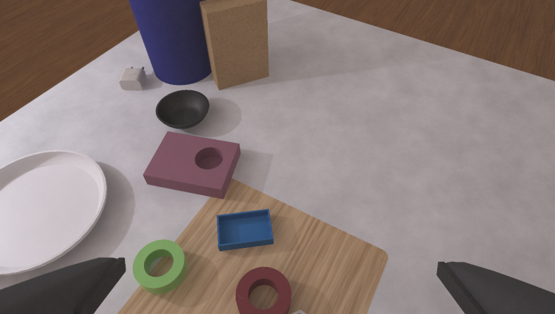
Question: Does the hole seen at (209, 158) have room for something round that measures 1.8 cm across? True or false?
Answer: True

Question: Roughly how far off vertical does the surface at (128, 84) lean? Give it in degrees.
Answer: 1°

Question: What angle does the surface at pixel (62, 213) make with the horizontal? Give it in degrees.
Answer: 0°

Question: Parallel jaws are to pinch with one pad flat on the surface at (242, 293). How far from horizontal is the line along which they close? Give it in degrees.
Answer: 90°

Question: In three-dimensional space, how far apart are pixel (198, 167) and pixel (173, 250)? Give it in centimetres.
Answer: 11.6 cm

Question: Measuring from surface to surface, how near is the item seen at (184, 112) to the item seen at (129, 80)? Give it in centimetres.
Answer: 6.6 cm

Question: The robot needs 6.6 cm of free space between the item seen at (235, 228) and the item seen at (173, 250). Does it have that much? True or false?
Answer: False

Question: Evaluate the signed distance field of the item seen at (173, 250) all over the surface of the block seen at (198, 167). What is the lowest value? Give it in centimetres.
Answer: 7.7 cm

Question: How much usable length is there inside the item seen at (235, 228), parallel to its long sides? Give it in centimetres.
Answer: 6.0 cm

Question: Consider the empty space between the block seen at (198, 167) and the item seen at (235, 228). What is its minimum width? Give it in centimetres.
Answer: 3.1 cm

